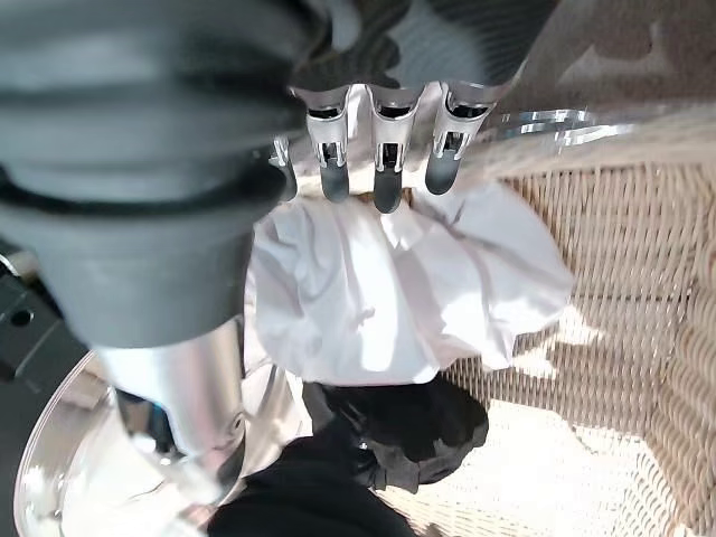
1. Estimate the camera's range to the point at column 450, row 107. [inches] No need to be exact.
~5 in
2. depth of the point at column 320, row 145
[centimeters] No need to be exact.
~14 cm
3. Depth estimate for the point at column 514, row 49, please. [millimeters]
~73 mm
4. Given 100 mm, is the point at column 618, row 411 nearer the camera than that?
No
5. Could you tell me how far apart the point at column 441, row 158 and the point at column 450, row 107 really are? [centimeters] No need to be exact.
~3 cm
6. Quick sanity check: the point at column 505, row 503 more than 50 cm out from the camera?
No
